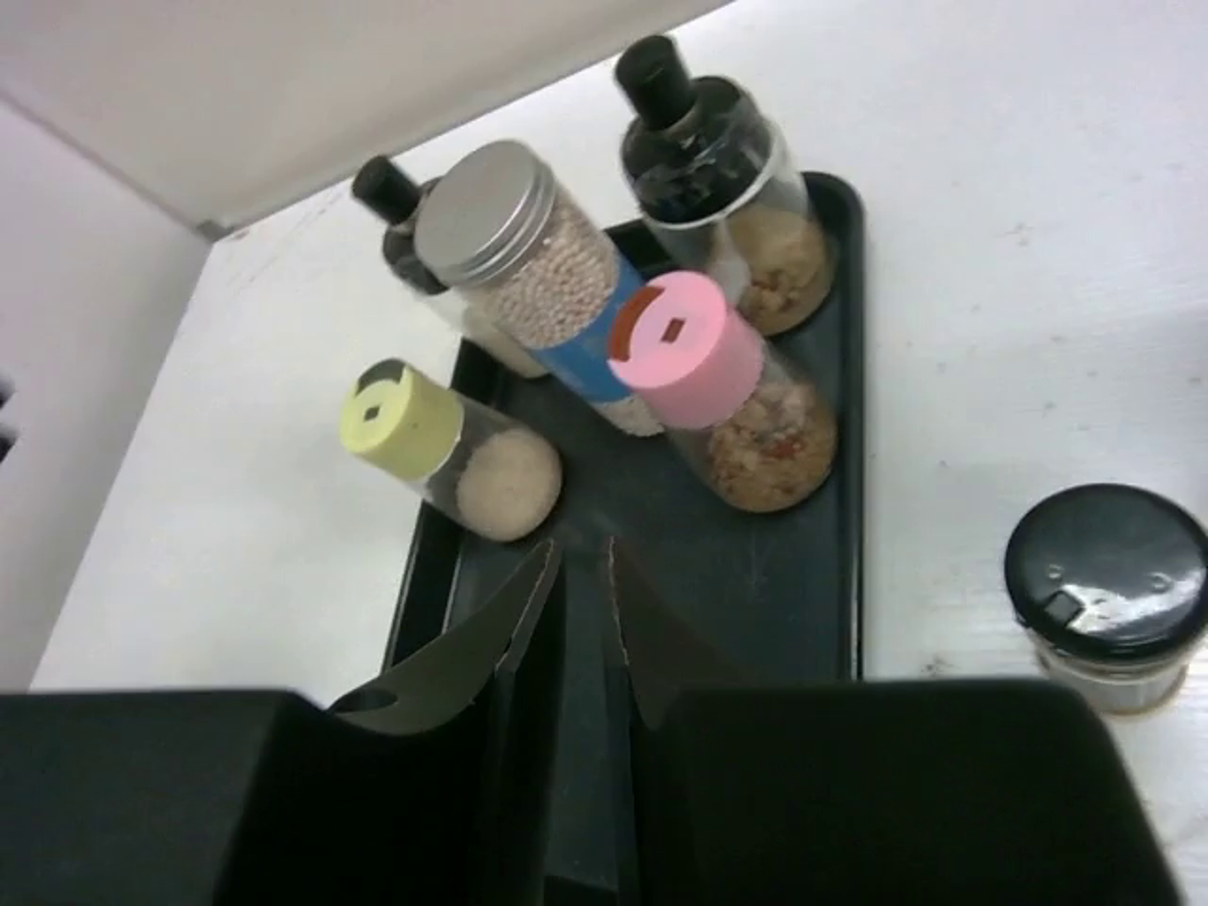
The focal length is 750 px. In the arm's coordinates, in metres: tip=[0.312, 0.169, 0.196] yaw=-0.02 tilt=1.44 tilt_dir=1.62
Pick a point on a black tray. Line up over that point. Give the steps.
Black tray: pixel (769, 589)
Where the gripper would land: (849, 717)
Gap right in the picture ≈ -0.023 m
Gap up in the picture ≈ 0.055 m
Picture right, in the arm's axes = (cos(yaw), sin(yaw)) = (cos(-0.02), sin(-0.02)) = (1.000, -0.020)
Picture up, in the arm's axes = (-sin(yaw), cos(yaw)) = (0.020, 1.000)
Move = gap right × picture right + gap up × picture up = -0.023 × (1.000, -0.020) + 0.055 × (0.020, 1.000) = (-0.022, 0.055) m
New position = tip + move = (0.312, 0.169) + (-0.022, 0.055) = (0.290, 0.224) m
Length of the move = √((-0.022)² + 0.055²) = 0.059 m
Already lined up (within 0.02 m)? 0.059 ≥ 0.02, so no
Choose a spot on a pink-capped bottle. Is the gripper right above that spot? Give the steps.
Pink-capped bottle: pixel (740, 410)
Where the gripper would land: (849, 717)
Gap right in the picture ≈ 0.002 m
Gap up in the picture ≈ 0.091 m
Picture right, in the arm's axes = (cos(yaw), sin(yaw)) = (cos(-0.02), sin(-0.02)) = (1.000, -0.020)
Picture up, in the arm's axes = (-sin(yaw), cos(yaw)) = (0.020, 1.000)
Move = gap right × picture right + gap up × picture up = 0.002 × (1.000, -0.020) + 0.091 × (0.020, 1.000) = (0.004, 0.091) m
New position = tip + move = (0.312, 0.169) + (0.004, 0.091) = (0.316, 0.260) m
Length of the move = √(0.004² + 0.091²) = 0.091 m
Lined up (within 0.02 m)? 0.091 ≥ 0.02, so no
